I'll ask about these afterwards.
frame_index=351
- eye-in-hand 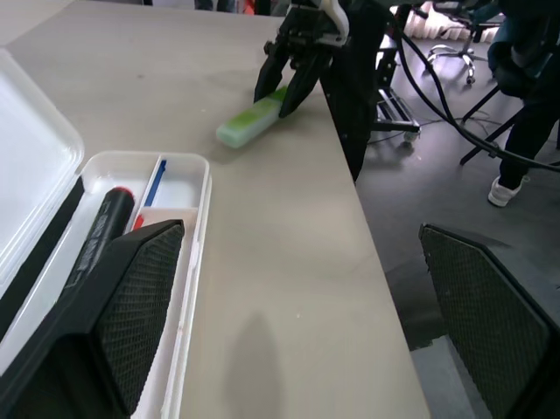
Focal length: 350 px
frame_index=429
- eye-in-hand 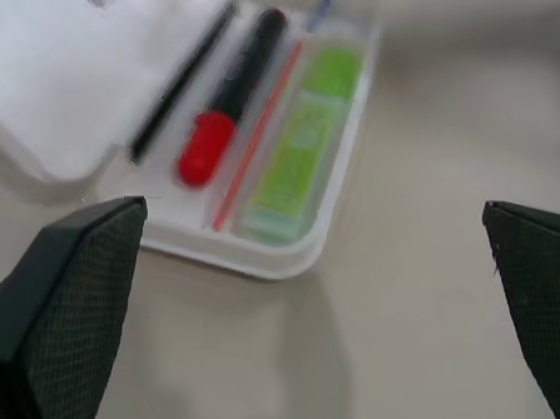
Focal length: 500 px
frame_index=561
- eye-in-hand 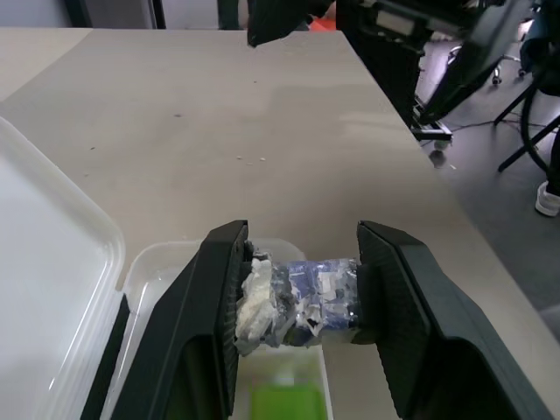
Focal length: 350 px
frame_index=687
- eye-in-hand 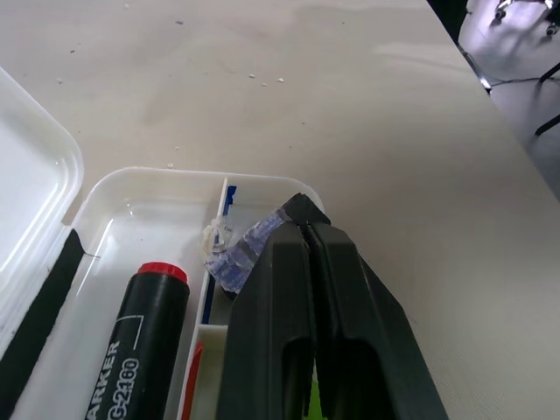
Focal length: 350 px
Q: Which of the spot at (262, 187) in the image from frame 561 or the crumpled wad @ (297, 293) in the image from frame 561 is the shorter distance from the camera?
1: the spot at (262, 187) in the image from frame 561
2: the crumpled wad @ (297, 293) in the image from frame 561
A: 2
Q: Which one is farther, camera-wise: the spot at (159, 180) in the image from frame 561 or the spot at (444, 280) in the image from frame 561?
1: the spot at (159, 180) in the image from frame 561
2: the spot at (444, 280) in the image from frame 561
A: 1
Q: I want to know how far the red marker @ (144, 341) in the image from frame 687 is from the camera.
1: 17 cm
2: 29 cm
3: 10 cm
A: 3
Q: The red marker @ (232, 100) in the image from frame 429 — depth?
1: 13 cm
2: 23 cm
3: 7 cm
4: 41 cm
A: 2
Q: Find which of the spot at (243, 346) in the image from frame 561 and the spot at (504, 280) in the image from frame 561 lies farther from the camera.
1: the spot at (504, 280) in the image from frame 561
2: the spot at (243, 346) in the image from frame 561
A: 1
